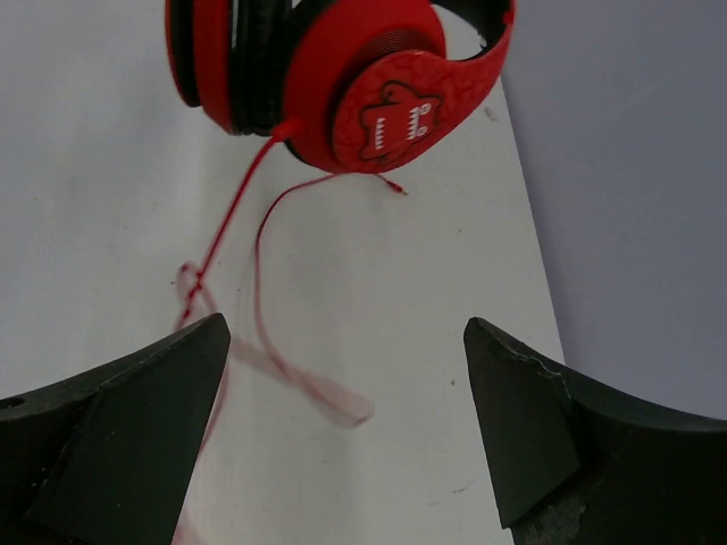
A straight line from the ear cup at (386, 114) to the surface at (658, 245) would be 508mm long.
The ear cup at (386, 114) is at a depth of 189mm.
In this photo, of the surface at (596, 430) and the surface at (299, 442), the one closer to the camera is the surface at (596, 430).
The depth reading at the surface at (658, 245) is 549mm.
